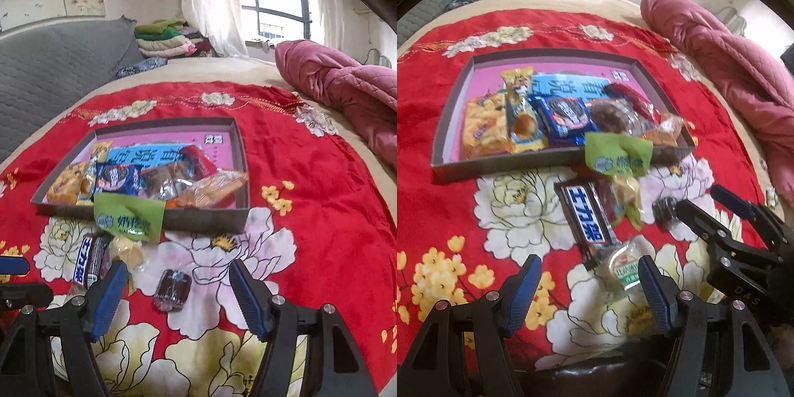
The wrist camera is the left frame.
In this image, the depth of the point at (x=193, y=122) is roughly 335 mm.
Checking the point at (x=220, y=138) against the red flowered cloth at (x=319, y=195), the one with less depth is the red flowered cloth at (x=319, y=195).
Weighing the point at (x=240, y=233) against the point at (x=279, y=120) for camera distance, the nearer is the point at (x=240, y=233).
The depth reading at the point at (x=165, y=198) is 196 mm.
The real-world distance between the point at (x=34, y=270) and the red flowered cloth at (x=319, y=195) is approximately 389 mm.
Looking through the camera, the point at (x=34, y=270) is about 151 mm away.
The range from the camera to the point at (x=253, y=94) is 461 mm.
